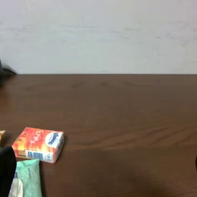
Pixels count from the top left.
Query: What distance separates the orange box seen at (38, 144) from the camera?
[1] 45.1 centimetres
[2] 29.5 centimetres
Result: [2]
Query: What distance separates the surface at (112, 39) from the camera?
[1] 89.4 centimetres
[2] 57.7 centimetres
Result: [2]
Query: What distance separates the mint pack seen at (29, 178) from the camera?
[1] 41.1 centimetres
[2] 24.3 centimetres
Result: [2]
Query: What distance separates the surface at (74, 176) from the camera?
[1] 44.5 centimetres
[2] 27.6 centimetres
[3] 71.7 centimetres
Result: [2]
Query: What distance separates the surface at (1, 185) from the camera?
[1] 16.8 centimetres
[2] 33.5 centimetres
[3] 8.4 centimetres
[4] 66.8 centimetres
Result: [3]
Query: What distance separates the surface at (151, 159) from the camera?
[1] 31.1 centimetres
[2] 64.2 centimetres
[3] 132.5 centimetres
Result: [1]
